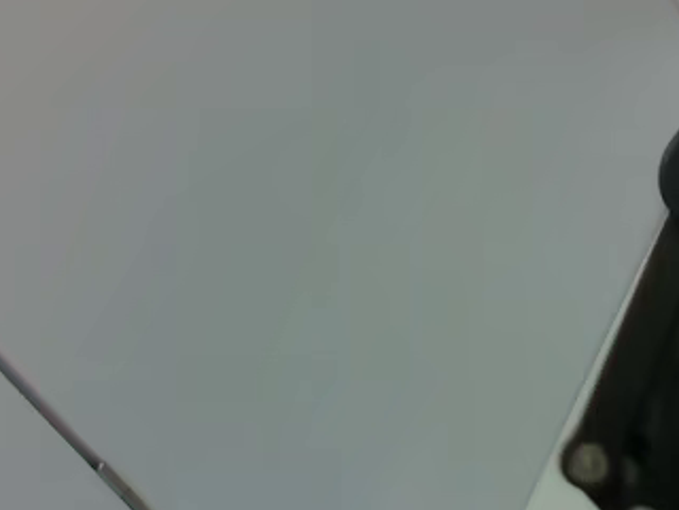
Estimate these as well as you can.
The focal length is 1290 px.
farther from camera: the spot at x=130, y=481 or the spot at x=446, y=219?
1: the spot at x=446, y=219 2: the spot at x=130, y=481
Answer: 1
The spot at x=35, y=224 is how far from the pale panelled wall near x=166, y=156?
1: 5.1 cm 2: 2.4 cm
Answer: 1
Need the farther of the spot at x=444, y=294 and the pale panelled wall near x=166, y=156 from the camera.
1: the spot at x=444, y=294 2: the pale panelled wall near x=166, y=156
Answer: 1
What is the direct line distance between the spot at x=130, y=481 and the spot at x=370, y=428?
1: 5.9 cm 2: 10.1 cm
Answer: 2
I'd like the distance from the camera to the spot at x=370, y=428.
1: 20.7 cm 2: 43.9 cm
Answer: 2
What's the range from the camera to the spot at x=35, y=224?
1: 132.6 cm 2: 256.6 cm 3: 35.4 cm 4: 68.5 cm
Answer: 3
Say the depth of the spot at x=22, y=498.
1: 34.3 cm 2: 56.1 cm 3: 12.8 cm 4: 21.0 cm
Answer: 1
What's the range from the camera to the spot at x=56, y=219?
1: 163.6 cm 2: 76.6 cm 3: 35.9 cm 4: 16.8 cm
Answer: 3
